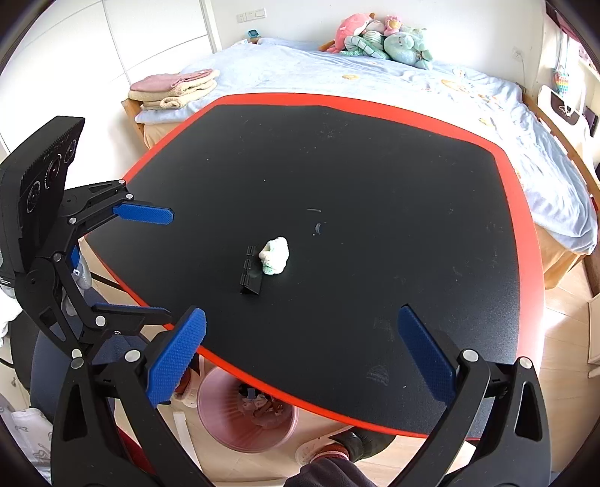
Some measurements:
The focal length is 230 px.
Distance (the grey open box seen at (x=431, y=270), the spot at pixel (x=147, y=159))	No grey open box in view
crumpled white-and-green wad in view	Yes
pixel of the pink trash bin	(x=245, y=420)
black binder clip (x, y)	(x=250, y=276)
